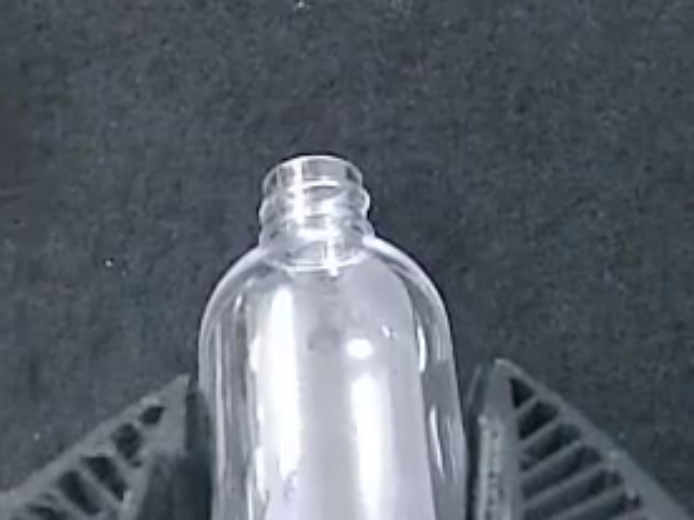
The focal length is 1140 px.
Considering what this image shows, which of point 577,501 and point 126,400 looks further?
point 126,400

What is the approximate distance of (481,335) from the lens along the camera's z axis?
208mm

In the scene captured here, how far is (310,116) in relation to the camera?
0.234 meters

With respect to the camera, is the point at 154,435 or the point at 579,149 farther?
the point at 579,149

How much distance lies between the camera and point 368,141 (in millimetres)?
230

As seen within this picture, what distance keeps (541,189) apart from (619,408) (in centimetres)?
4.6

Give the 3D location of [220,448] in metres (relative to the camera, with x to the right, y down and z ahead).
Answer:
(-0.017, 0.025, 0.152)

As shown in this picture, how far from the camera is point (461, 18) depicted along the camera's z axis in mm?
241

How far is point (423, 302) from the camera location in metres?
0.162

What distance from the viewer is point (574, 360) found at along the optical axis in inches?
8.00

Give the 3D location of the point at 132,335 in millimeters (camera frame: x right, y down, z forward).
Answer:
(-41, 15, 217)

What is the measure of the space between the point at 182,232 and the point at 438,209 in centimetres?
5.1

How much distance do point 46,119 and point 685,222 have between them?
5.23 inches

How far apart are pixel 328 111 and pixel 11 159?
0.068 m

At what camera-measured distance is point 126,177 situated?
0.234 metres

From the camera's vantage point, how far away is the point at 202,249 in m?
0.224

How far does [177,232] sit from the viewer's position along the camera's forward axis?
0.226 meters

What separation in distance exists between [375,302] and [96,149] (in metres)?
0.103

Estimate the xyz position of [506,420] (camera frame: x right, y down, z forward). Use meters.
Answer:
(0.017, 0.018, 0.125)

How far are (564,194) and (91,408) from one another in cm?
9.8
